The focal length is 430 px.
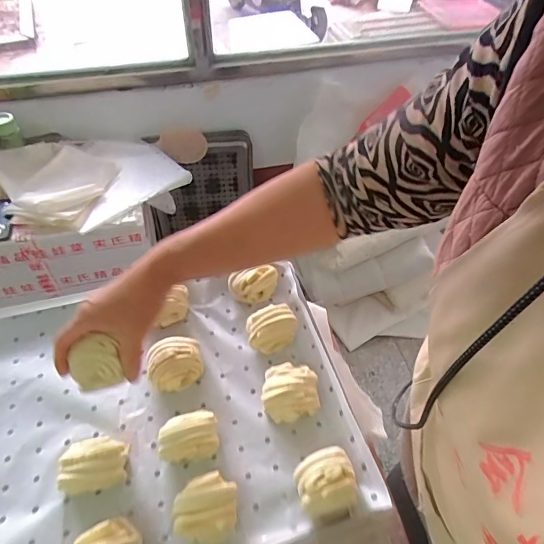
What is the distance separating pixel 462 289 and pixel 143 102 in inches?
54.62

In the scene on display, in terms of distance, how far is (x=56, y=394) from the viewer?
1.849 feet

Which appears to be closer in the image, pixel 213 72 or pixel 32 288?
pixel 32 288

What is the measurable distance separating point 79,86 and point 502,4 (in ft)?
5.745

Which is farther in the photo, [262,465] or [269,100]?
[269,100]

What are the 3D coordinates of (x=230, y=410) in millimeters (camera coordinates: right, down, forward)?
(-53, 178, 554)

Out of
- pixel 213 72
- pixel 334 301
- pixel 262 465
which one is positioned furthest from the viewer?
pixel 334 301

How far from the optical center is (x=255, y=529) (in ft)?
1.528

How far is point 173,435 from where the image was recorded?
482 mm

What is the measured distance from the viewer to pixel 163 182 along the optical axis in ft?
4.300

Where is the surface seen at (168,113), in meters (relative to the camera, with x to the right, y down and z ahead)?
(-0.342, -0.523, 1.428)

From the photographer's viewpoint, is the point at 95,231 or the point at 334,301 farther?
the point at 334,301

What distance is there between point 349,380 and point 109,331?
343mm

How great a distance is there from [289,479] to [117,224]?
0.879 metres

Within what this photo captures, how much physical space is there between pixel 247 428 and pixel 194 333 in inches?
6.31

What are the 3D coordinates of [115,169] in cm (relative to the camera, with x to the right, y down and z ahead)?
(-50.4, -32.9, 139.2)

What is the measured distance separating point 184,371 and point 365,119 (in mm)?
1302

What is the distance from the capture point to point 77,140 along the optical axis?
1.342 metres

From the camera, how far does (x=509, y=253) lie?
0.217 metres

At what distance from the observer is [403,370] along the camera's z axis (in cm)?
151.6

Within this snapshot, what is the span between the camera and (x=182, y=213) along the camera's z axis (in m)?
1.588

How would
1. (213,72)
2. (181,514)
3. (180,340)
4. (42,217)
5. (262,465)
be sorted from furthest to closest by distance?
1. (213,72)
2. (42,217)
3. (180,340)
4. (262,465)
5. (181,514)

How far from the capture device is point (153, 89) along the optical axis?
1.387 meters
